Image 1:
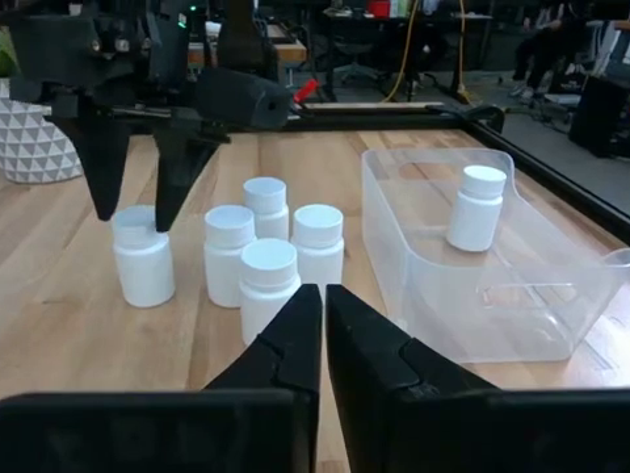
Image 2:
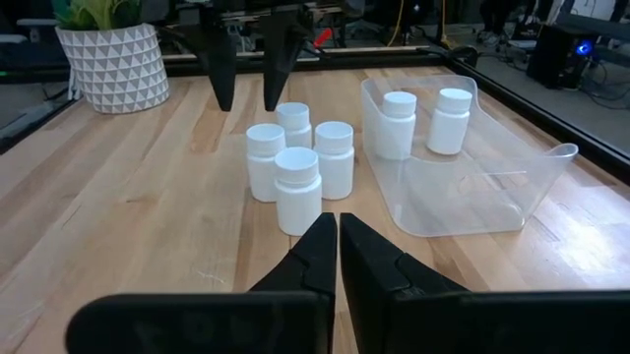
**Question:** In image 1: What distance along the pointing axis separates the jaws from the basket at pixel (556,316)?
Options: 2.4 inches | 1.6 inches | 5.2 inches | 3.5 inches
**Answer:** 5.2 inches

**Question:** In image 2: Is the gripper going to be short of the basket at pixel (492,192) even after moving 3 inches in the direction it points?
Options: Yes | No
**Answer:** Yes

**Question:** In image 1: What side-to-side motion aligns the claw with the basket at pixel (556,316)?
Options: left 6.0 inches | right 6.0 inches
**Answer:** right 6.0 inches

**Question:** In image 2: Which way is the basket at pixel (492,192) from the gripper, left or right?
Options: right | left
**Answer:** right

